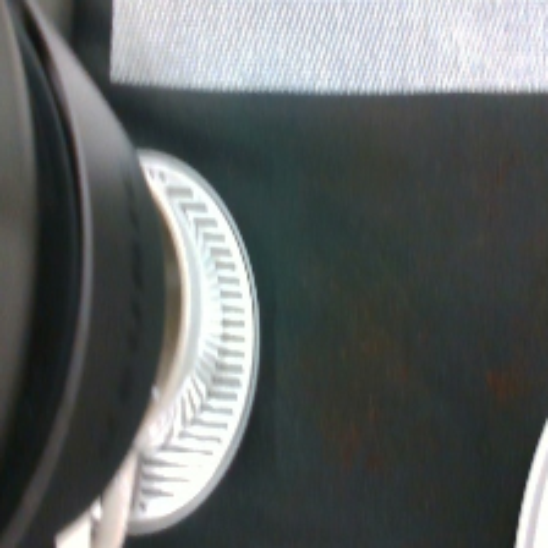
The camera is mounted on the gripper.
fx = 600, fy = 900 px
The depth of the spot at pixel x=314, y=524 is 37.6 centimeters.
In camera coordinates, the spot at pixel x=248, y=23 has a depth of 40.4 centimeters.
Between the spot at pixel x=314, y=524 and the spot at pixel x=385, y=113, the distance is 18.2 centimeters.
